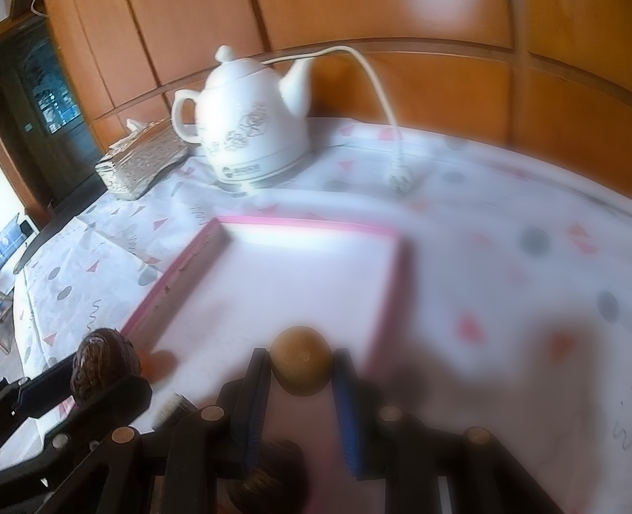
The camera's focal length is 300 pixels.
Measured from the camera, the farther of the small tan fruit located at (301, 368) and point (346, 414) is the small tan fruit located at (301, 368).
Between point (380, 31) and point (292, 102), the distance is 15.9 centimeters.
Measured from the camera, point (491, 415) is 13.9 centimeters away.
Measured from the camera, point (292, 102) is 33.4 centimeters away.
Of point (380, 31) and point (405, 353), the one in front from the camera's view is point (405, 353).
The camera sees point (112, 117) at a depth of 82.5 centimeters.
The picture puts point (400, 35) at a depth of 29.5 centimeters.
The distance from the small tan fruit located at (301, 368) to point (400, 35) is 39.6 centimeters.
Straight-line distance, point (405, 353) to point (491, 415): 7.1 centimeters.
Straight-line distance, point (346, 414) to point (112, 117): 120.4 centimeters.
